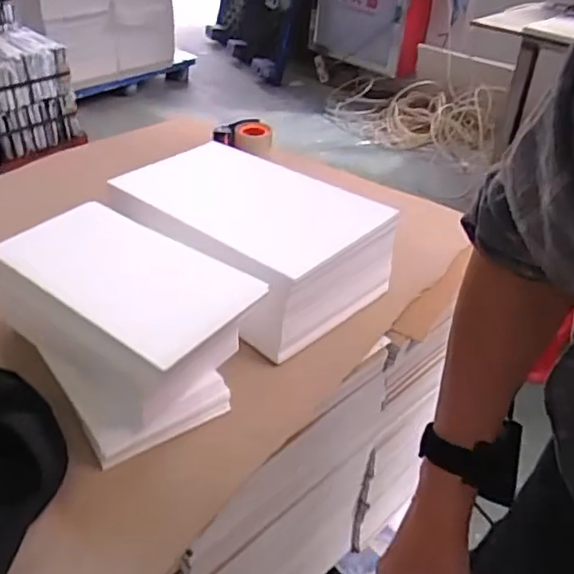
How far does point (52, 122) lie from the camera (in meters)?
2.506

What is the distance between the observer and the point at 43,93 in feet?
7.809

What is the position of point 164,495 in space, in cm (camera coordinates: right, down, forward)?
(-14.1, 23.3, 69.5)

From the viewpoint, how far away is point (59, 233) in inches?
31.88

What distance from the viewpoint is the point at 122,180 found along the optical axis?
1019 mm

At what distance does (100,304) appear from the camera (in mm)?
679

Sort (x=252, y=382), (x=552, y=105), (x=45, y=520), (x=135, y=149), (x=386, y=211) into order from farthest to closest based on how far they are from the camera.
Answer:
(x=135, y=149) → (x=386, y=211) → (x=252, y=382) → (x=45, y=520) → (x=552, y=105)

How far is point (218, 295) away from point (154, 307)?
0.253 feet

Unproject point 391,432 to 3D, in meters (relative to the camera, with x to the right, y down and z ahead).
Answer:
(0.168, 0.234, 1.042)

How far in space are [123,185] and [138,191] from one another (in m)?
0.029

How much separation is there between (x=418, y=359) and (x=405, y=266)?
0.384 metres

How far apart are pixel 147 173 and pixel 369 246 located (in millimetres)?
439

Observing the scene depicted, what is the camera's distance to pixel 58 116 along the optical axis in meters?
2.505

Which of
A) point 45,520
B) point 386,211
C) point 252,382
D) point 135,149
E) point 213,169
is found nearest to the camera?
point 45,520

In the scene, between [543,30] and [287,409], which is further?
[543,30]

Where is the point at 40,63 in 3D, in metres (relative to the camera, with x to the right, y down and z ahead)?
(-1.043, -0.946, 2.312)

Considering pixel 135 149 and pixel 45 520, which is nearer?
pixel 45 520

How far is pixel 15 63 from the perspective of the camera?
7.491ft

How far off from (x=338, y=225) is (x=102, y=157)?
721mm

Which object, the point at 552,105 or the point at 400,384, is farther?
the point at 400,384

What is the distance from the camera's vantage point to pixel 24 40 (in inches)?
96.45

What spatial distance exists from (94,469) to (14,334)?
0.256 m

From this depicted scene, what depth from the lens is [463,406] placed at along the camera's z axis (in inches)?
19.79
